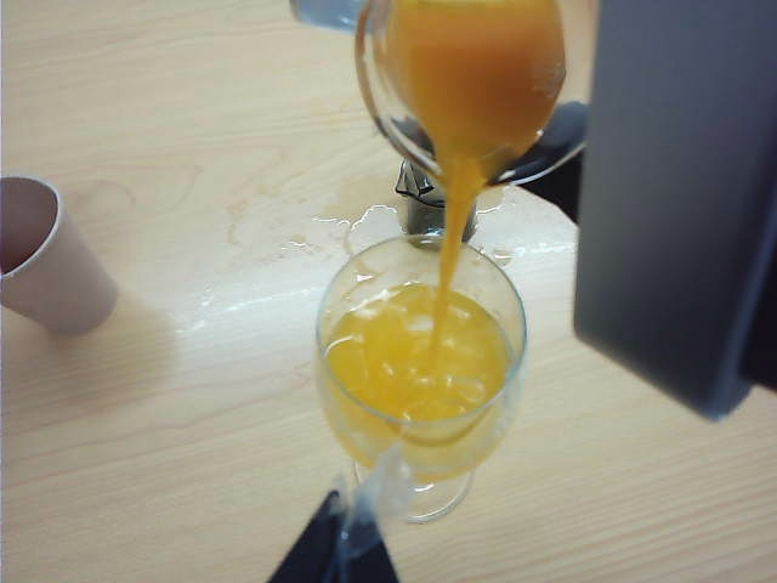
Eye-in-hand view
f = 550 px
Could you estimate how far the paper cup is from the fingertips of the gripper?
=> The straight-line distance between the gripper tips and the paper cup is 298 mm.
